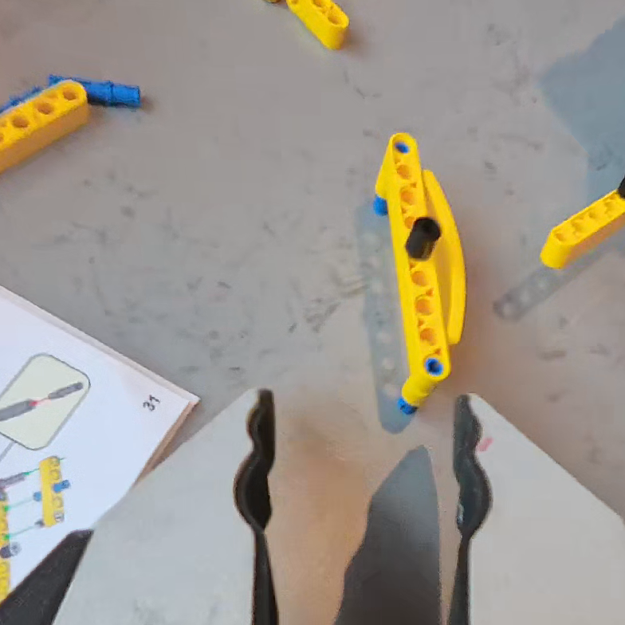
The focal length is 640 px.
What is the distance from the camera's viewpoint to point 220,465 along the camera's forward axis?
0.105 metres

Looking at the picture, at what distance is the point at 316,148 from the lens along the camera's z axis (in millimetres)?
214

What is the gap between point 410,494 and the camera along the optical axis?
0.521 ft

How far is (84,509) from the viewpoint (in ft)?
0.473

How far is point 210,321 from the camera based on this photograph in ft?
0.581

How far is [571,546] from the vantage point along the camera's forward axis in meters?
0.082
